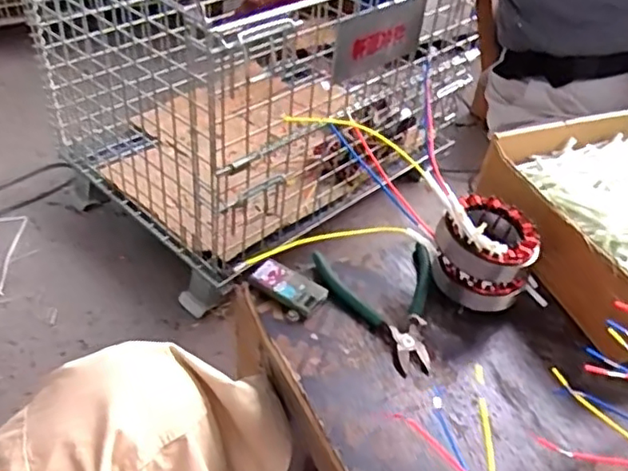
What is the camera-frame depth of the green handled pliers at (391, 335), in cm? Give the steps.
Edge pixels: (421, 244), (422, 372)
True span across the view ≈ 11.7 cm
Span in pixels = √((422 − 421)² + (372 − 244)²) = 128 px
Focal length ≈ 630 px
Depth = focal length × true span / span in pixels = 630 × 11.7 / 128 = 57.6 cm
